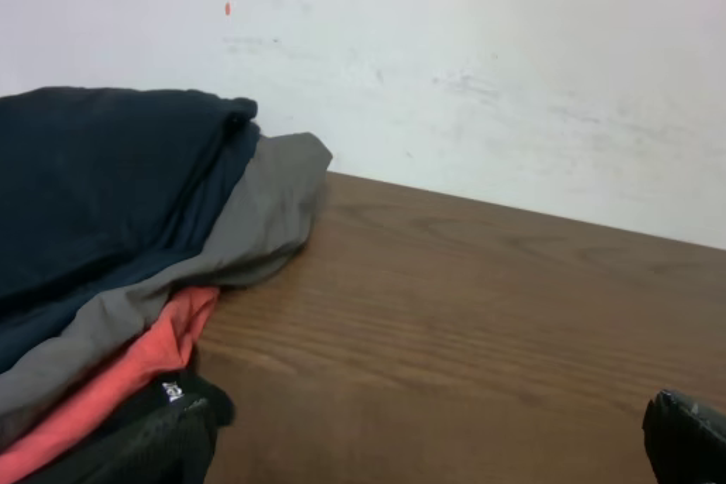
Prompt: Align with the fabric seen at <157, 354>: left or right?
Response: Left.

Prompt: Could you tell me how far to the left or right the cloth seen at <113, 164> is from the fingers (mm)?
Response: Left: 247 millimeters.

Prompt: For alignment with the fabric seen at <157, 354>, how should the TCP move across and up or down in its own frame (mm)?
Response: Left: 151 millimeters / down: 88 millimeters.

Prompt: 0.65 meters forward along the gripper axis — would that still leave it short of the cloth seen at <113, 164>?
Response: No.

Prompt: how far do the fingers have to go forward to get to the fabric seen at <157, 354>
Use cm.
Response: 13.0 centimeters.

